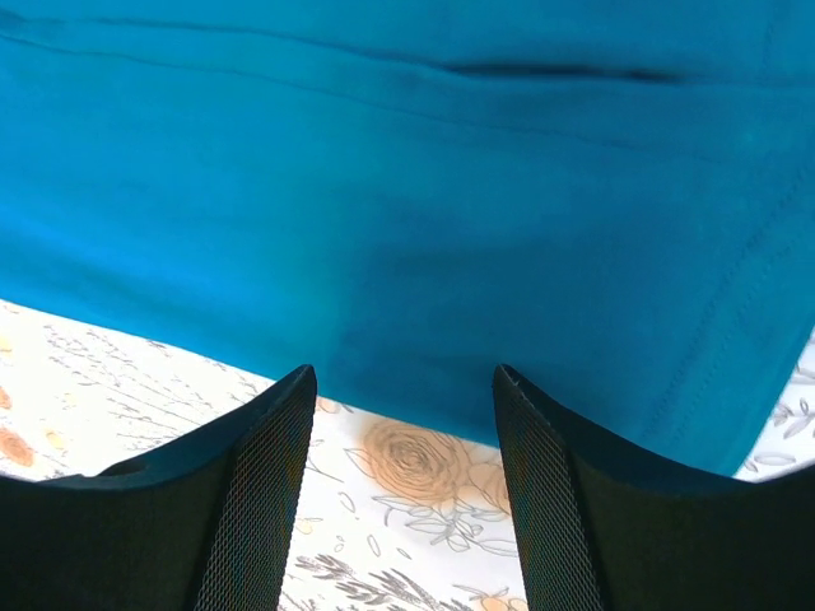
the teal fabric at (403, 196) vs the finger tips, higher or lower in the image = higher
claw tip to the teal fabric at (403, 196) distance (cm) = 5
